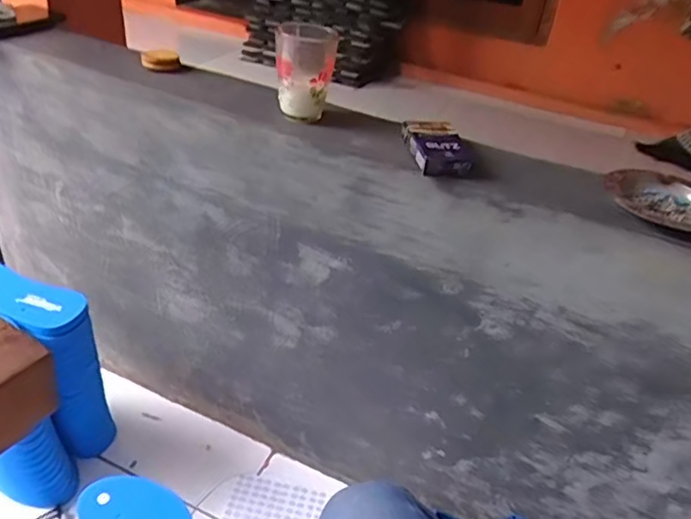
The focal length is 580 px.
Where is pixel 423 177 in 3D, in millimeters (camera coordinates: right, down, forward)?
(78, -82, 578)

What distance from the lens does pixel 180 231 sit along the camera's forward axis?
0.77 meters

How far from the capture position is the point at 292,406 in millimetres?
838

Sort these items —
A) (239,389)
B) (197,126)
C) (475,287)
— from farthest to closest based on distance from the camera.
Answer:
(239,389) > (197,126) > (475,287)

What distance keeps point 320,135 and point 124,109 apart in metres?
0.27

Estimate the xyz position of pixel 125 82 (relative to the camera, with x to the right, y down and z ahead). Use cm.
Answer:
(-26.5, -21.4, 70.1)

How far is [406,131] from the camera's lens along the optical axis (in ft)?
2.02

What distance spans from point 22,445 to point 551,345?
2.115ft

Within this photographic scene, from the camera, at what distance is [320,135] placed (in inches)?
24.26

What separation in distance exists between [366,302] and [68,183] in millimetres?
465

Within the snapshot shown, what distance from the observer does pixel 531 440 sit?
0.68 meters

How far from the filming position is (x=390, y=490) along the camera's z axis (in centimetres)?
56.9

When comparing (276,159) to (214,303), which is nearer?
(276,159)

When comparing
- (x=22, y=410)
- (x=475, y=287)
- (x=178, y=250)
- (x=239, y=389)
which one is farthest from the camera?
(x=239, y=389)

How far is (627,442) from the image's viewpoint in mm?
618

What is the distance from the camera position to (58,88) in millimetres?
744

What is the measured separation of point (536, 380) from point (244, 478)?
462mm

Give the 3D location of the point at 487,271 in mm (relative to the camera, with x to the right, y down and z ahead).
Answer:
(144, 13, 592)

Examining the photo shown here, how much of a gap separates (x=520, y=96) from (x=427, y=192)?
1.52m

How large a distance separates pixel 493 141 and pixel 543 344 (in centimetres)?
156.6

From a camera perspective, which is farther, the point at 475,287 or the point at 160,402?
the point at 160,402

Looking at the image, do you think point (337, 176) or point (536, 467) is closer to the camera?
point (337, 176)

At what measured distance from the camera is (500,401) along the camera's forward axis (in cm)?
67.2
